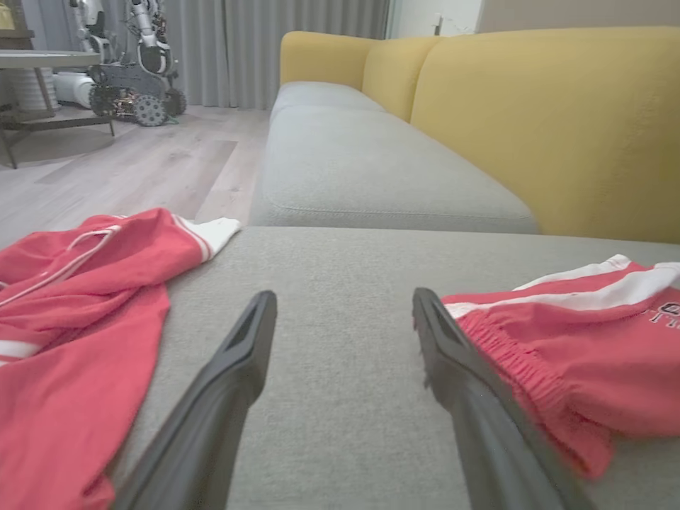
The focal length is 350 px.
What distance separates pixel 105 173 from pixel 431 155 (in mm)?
1464

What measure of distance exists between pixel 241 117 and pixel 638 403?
3.243m

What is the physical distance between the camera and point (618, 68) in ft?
1.915

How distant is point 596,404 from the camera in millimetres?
177

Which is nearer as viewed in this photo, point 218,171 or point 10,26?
point 218,171

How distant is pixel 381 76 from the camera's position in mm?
2037

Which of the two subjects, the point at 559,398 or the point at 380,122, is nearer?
the point at 559,398

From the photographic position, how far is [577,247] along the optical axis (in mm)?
449

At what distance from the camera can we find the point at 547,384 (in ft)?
0.591

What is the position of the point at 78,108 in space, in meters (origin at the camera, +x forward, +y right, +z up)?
(2.748, -2.081, 1.169)

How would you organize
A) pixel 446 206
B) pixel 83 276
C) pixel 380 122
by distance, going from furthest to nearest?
1. pixel 380 122
2. pixel 446 206
3. pixel 83 276

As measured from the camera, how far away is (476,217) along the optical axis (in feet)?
2.092

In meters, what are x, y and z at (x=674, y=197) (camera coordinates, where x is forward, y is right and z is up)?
(0.600, 0.601, 0.105)

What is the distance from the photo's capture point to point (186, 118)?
2.790 m

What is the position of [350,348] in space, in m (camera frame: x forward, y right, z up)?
(0.249, 0.007, -0.068)

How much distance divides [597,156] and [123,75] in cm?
291.2

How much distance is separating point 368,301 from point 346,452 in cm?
13.5

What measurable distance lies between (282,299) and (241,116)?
3.134 meters

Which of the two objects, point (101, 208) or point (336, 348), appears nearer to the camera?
point (336, 348)

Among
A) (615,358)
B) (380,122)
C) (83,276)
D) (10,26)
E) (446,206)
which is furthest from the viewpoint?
(10,26)

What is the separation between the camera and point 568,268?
0.382 m

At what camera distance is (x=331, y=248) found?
38.7 centimetres

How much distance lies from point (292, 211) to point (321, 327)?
0.357m
